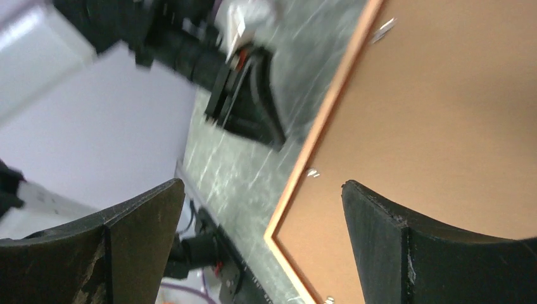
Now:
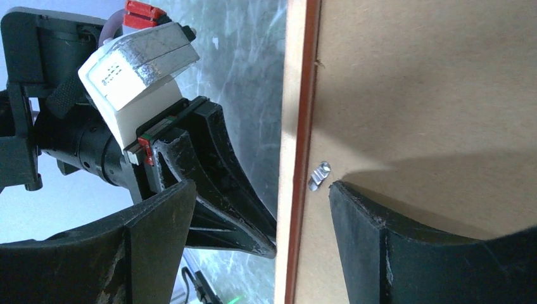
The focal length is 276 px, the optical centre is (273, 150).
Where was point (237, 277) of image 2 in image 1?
[260, 188]
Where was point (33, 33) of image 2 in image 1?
moved
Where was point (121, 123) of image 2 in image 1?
moved
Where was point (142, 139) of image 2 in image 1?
moved
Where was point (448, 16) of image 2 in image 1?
out of view
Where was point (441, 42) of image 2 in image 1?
out of view
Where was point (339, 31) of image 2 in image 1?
out of view
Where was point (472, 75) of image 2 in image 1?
out of view
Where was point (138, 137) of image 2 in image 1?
moved
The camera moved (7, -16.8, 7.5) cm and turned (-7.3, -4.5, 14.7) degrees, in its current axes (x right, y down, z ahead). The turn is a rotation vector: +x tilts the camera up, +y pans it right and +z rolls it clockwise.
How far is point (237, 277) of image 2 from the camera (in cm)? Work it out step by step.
Same point in image 1: (260, 188)
Lens distortion: small
With the camera's turn undone = (260, 188) rotated by (7.3, 4.5, -14.7) degrees = (287, 152)
Parallax in y = 152 - 277 = -125 px
Pixels from centre = 152 - 150 = 2 px
Depth = (focal length × move down - pixels from centre × move ahead) / parallax = (276 × (-16.8) - 2 × 7.5) / (-125) = (-4636.8 - 15) / (-125) = -4651.8 / (-125) = 37.2 cm
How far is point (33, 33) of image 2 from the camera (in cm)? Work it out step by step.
Same point in image 1: it moved, so can't triangulate
Estimated depth ≈ 17.3 cm
